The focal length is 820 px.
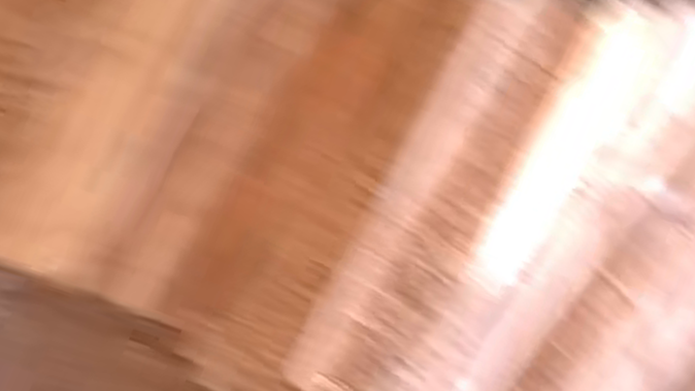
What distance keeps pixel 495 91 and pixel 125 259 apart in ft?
1.32

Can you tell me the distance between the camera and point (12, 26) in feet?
2.54

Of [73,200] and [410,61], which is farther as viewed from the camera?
[410,61]

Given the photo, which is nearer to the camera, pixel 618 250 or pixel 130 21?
pixel 618 250

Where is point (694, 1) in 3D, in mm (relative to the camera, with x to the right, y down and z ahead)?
(327, -183, 753)

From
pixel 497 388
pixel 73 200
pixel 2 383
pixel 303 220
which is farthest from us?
pixel 2 383

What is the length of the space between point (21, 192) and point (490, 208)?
0.44m

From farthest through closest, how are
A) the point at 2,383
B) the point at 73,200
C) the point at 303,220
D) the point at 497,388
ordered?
the point at 2,383
the point at 303,220
the point at 73,200
the point at 497,388

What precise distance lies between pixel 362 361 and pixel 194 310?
17.6 cm

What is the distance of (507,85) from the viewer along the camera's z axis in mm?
840

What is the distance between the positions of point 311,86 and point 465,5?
0.25 metres

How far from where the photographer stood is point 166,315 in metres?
0.80

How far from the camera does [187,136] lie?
2.592 ft

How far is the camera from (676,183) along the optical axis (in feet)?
2.17

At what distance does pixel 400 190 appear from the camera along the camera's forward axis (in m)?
0.82

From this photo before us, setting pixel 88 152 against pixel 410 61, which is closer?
pixel 88 152

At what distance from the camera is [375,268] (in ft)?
2.62

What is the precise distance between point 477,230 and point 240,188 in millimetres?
239

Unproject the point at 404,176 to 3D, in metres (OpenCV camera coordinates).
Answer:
(0.058, -0.019, 0.828)

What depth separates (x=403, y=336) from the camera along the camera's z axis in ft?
2.52

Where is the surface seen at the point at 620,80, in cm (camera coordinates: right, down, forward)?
(26.5, -11.1, 78.0)

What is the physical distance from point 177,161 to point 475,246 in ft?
0.97

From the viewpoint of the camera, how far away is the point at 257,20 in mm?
804
